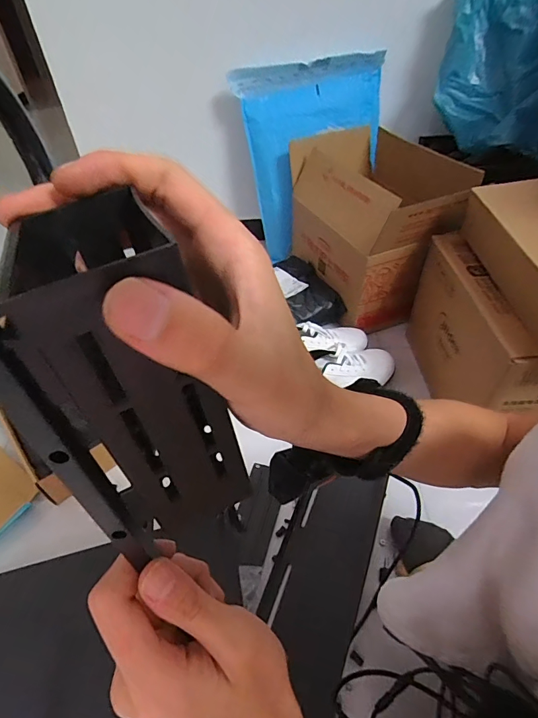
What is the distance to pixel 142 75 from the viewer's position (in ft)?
3.432

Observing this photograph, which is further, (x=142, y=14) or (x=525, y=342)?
(x=142, y=14)

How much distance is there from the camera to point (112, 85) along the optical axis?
41.97 inches

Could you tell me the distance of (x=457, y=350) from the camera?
2.360 feet

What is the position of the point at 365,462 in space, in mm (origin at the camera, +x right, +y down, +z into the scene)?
(60, 64, 250)

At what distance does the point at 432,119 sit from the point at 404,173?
46.9 cm

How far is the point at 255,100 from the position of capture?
3.235 feet

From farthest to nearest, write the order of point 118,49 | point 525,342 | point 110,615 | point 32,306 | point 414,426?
point 118,49, point 525,342, point 414,426, point 110,615, point 32,306

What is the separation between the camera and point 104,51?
98.5 centimetres

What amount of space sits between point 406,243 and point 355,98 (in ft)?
1.463

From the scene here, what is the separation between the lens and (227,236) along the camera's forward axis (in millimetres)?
159

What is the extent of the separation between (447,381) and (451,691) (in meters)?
0.460

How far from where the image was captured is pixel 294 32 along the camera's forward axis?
90.9 centimetres

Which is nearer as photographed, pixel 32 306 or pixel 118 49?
pixel 32 306

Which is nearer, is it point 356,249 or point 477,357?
point 477,357

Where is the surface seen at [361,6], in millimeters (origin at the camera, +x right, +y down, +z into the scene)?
(182, -696, 813)

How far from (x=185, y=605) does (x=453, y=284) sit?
69.9cm

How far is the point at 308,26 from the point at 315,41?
0.277ft

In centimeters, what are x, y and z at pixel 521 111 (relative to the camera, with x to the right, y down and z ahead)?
(54.8, -53.8, 90.3)

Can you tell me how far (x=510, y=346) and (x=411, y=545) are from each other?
12.87 inches

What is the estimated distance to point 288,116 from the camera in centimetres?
99.3

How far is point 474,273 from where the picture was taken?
70.6 cm

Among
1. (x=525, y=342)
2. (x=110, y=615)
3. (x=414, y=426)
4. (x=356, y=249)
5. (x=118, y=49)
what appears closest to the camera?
(x=110, y=615)
